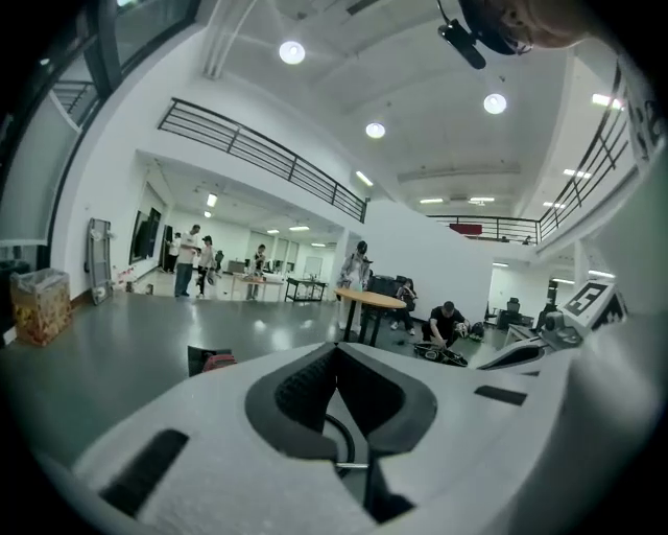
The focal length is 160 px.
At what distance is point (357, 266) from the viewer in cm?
274.3

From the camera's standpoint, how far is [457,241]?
11.525 ft

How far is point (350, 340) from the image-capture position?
89.66 inches

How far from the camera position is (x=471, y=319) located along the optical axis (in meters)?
3.07

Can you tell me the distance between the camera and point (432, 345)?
219.0 cm
